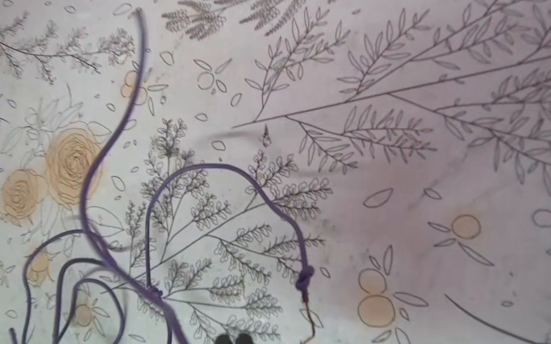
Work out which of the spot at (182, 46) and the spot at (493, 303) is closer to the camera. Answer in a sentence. That's the spot at (493, 303).
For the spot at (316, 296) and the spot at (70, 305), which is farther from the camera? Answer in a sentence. It would be the spot at (70, 305).
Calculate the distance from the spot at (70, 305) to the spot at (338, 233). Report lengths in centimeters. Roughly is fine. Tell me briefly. Looks like 14 cm.
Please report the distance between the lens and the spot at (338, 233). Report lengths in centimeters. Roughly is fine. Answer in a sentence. I'd estimate 14 cm.
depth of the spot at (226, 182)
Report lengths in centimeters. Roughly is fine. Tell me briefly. 15 cm from the camera.
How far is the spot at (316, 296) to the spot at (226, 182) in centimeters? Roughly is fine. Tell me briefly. Approximately 6 cm.
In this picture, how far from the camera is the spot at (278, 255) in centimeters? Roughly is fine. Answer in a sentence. Its depth is about 15 cm.
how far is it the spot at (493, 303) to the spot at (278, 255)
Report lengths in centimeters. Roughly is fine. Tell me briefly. Around 7 cm.
